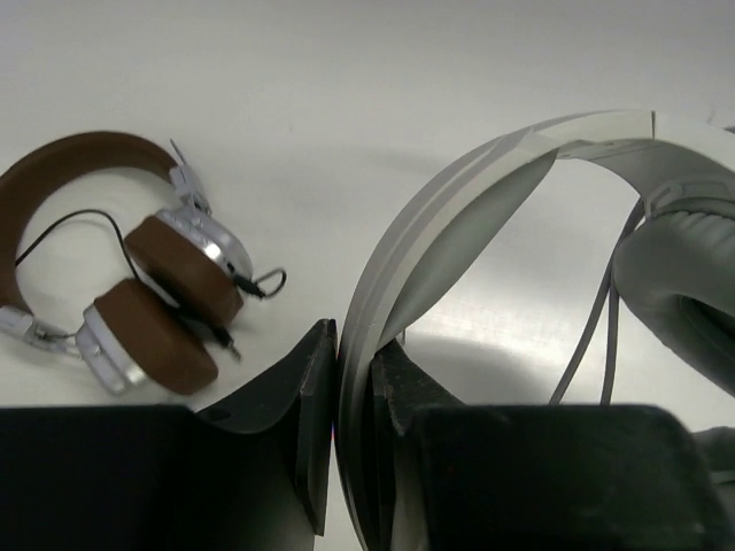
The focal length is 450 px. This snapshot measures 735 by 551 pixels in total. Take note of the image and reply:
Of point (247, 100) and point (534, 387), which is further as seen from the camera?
point (247, 100)

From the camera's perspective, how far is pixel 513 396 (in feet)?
0.983

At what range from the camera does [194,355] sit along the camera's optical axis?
0.828 feet

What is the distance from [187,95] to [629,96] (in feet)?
1.227

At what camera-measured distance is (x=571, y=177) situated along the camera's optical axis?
0.355 m

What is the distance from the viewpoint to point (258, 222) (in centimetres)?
33.1

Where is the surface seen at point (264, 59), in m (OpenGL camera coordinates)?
(-0.090, 0.190, -0.380)

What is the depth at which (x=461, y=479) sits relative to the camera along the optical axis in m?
0.030

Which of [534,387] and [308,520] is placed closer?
[308,520]

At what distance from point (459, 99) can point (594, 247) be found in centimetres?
16.3

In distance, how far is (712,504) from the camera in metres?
0.030

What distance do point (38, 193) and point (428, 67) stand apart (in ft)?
1.044

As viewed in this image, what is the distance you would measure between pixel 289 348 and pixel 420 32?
0.299 metres

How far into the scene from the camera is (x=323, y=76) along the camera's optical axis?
37.7cm

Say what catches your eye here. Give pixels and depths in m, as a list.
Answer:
- grey earcup (678,287): 0.147 m

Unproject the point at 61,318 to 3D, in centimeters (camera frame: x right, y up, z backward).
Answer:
(-21.0, -2.5, -30.2)

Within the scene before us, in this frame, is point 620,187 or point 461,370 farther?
point 620,187

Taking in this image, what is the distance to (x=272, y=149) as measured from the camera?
1.154 ft
